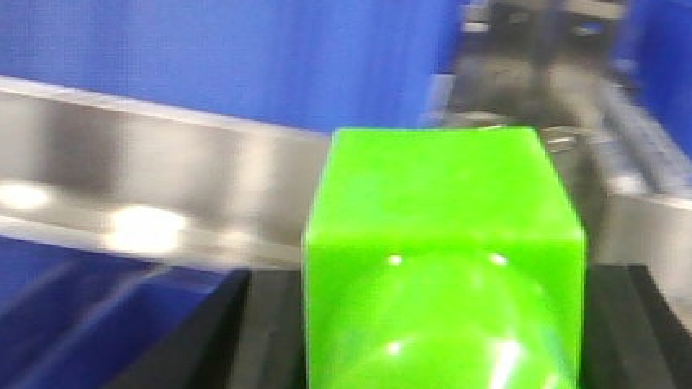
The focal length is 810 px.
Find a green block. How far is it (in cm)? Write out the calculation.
Position in the image: (444, 210)
Edges: (305, 326), (584, 321)
Size in the image = √((584 − 305)² + (326 − 321)²) = 279 px
Real size ≈ 3.3 cm
Distance = focal length × real size ÷ size in the image = 810 × 3.3 ÷ 279 = 9.6 cm
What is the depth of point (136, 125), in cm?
55.2
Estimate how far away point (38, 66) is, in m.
0.564
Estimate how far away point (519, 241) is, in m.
0.093
